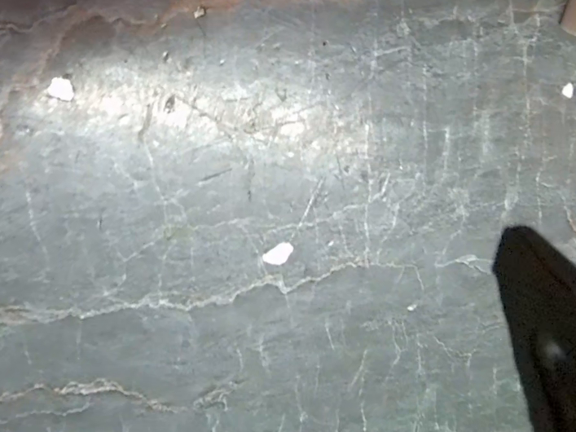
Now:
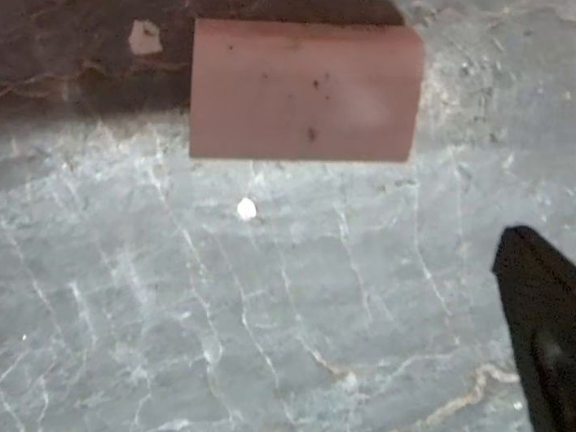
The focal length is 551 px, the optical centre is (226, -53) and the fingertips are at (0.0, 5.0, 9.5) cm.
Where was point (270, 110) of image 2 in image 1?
out of view
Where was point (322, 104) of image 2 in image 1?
out of view
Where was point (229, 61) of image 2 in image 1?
out of view
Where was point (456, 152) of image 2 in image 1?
out of view
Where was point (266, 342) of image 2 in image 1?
[544, 198]
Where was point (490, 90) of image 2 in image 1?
out of view
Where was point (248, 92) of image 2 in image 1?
out of view
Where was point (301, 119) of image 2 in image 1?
out of view
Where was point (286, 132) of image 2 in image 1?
out of view
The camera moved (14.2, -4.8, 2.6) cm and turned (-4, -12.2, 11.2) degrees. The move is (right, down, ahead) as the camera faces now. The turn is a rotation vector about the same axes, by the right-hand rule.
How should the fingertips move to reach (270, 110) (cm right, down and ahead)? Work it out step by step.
Match in image 1: out of view, so can't triangulate
Estimated depth ≈ 10.5 cm
Right of the camera ≈ 0.8 cm
Down from the camera ≈ 2.9 cm
Offset = (right, down, depth) − fingertips = (0.8, 2.9, 10.5) − (0.0, 5.0, 9.5) = (0.8, -2.1, 1.0) cm
If I closed now, would that point be between the fingertips? no
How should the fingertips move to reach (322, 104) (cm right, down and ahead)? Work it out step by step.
Match in image 1: out of view, so can't triangulate
Estimated depth ≈ 10.5 cm
Right of the camera ≈ 1.8 cm
Down from the camera ≈ 2.8 cm
Offset = (right, down, depth) − fingertips = (1.8, 2.8, 10.5) − (0.0, 5.0, 9.5) = (1.8, -2.2, 1.0) cm
If I closed now, would that point be between the fingertips? no
